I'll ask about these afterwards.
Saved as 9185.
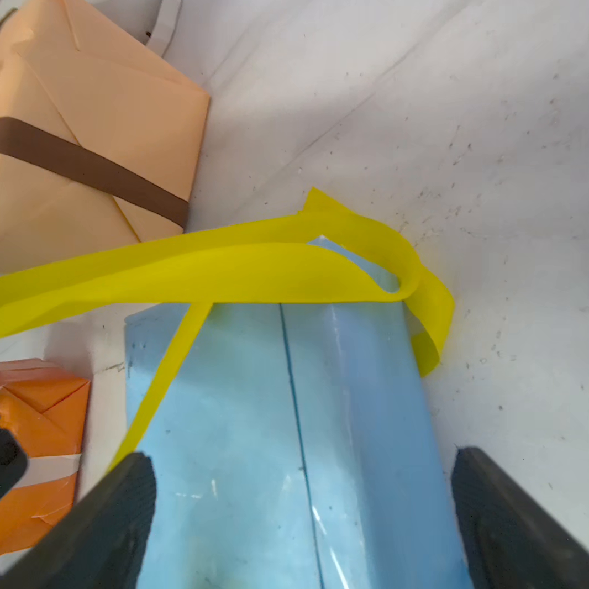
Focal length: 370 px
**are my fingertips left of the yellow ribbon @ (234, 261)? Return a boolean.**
False

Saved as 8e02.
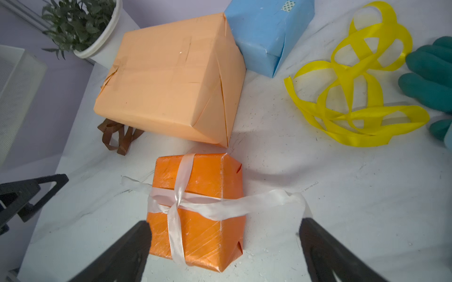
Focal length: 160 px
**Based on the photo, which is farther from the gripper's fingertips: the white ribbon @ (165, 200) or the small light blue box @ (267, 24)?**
small light blue box

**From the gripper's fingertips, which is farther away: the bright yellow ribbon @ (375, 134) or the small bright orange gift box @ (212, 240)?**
bright yellow ribbon

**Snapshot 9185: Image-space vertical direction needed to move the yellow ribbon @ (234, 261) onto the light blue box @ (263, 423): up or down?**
down

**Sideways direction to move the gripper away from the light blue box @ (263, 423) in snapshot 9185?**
right

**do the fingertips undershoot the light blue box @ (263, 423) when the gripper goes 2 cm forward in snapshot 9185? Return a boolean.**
True

